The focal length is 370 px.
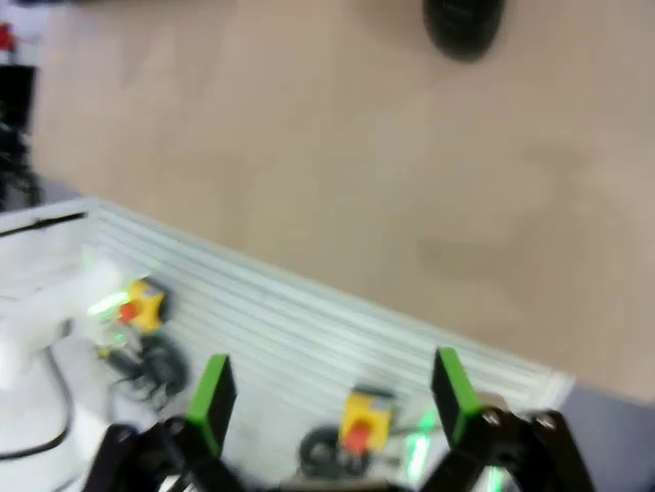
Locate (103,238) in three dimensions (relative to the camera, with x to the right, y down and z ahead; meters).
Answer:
(-0.523, -0.037, 0.766)

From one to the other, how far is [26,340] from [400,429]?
703mm

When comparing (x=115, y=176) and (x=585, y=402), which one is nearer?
(x=115, y=176)

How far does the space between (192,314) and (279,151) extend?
17.19 inches

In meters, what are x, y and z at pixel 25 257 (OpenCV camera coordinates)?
(-0.849, 0.010, 0.801)

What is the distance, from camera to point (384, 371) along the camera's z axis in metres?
0.583

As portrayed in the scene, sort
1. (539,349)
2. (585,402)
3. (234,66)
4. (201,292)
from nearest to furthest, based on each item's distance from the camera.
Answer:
(539,349), (234,66), (201,292), (585,402)

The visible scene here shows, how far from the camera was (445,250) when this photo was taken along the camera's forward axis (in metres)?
0.368

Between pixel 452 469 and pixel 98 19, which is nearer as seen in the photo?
pixel 452 469

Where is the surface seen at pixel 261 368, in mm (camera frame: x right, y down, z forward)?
(-123, 216, 675)

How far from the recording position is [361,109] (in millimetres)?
363

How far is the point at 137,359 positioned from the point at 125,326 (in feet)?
0.352

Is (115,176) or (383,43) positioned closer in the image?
(383,43)

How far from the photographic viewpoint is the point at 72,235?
94.9 cm

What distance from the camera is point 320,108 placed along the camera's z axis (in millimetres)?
378

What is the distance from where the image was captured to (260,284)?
62.9cm

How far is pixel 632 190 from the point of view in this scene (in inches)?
10.89

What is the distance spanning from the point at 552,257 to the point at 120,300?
0.799m

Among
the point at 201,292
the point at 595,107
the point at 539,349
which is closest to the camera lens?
the point at 595,107

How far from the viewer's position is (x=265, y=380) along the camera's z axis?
2.231 feet

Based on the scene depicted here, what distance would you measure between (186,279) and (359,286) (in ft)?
1.364

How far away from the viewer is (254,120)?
409 mm

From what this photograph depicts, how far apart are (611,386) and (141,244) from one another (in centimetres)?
84.6
